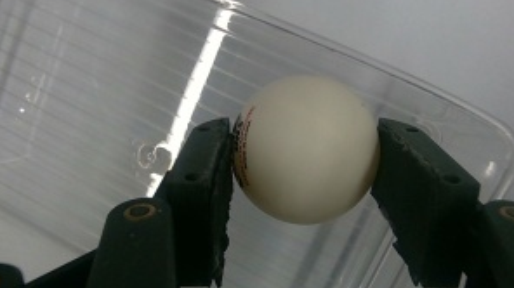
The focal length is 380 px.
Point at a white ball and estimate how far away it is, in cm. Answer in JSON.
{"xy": [304, 155], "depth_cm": 7.8}
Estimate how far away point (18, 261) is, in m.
0.229
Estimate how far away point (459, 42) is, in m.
0.175
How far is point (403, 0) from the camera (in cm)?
17.8
